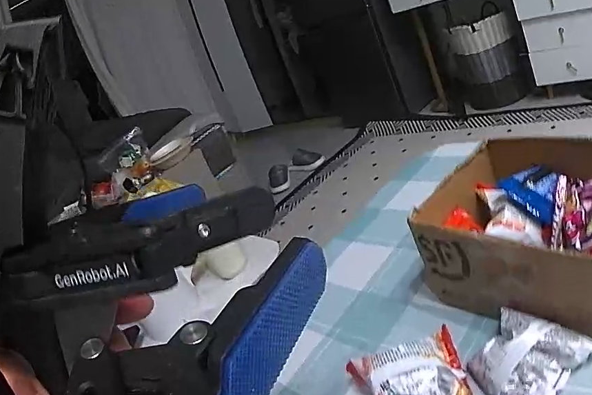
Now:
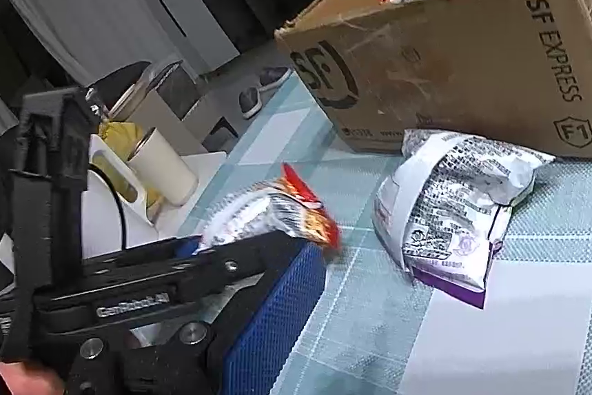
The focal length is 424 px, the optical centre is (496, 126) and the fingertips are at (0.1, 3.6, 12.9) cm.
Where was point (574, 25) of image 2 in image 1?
out of view
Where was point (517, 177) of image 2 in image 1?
[579, 355]
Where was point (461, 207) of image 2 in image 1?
[541, 368]
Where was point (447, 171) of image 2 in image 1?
[538, 348]
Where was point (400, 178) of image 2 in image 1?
[509, 349]
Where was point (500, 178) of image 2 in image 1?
[569, 355]
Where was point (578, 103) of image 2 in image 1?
out of view
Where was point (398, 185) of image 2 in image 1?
[506, 353]
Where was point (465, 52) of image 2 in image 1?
[559, 280]
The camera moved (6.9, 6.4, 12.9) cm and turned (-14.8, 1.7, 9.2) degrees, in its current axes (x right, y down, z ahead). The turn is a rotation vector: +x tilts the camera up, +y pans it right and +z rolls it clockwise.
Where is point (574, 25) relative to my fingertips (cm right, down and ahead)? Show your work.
Match in image 1: out of view, so can't triangulate
Estimated depth ≈ 17.4 cm
Right of the camera ≈ 3.3 cm
Down from the camera ≈ -4.3 cm
From the fingertips = (right, down, depth) - fingertips = (3.3, -4.3, 17.4) - (0.1, 3.6, 12.9) = (3.2, -7.9, 4.5) cm
Between the fingers? no
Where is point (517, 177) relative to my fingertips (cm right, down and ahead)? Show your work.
Match in image 1: (579, 355)
Lens distortion: too large to triangulate
Estimated depth ≈ 20.5 cm
Right of the camera = (x - centre x) × depth / focal length = (517 - 496) × 20.5 / 424 = 1.0 cm
Down from the camera = (y - centre y) × depth / focal length = (177 - 126) × 20.5 / 424 = 2.5 cm
From the fingertips = (right, down, depth) - fingertips = (1.0, 2.5, 20.5) - (0.1, 3.6, 12.9) = (0.9, -1.1, 7.6) cm
Between the fingers? no
